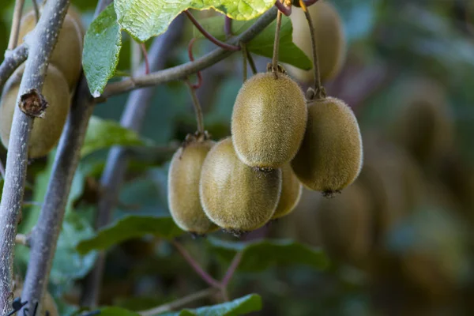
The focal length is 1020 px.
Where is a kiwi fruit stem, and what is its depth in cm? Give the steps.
Position in the image: (276, 46)
Opposite edges: (275, 78), (279, 0)
Span in the image = √((279 - 275)² + (78 - 0)²) = 78 px
Real span ≈ 4.9 cm
Depth = focal length · real span / span in the image = 1020 · 4.9 / 78 = 64.1 cm
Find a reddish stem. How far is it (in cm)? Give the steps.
Position in the image: (210, 35)
Opposite edges: (184, 12), (236, 50)
Span in the image = √((236 - 184)² + (50 - 12)²) = 64 px
Real span ≈ 4.0 cm
Depth = focal length · real span / span in the image = 1020 · 4.0 / 64 = 63.8 cm
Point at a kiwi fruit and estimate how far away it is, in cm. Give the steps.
Position in the image: (189, 186)
Opposite edges: (188, 136), (189, 231)
Span in the image = √((189 - 188)² + (231 - 136)²) = 95 px
Real span ≈ 6.5 cm
Depth = focal length · real span / span in the image = 1020 · 6.5 / 95 = 69.8 cm
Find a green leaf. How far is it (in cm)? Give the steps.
Position in the image: (269, 253)
Opposite edges: (211, 246), (326, 258)
Span in the image = √((326 - 211)² + (258 - 246)²) = 116 px
Real span ≈ 10.4 cm
Depth = focal length · real span / span in the image = 1020 · 10.4 / 116 = 91.4 cm
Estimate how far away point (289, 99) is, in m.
0.622
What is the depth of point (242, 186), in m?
0.644
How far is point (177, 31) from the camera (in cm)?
106.2
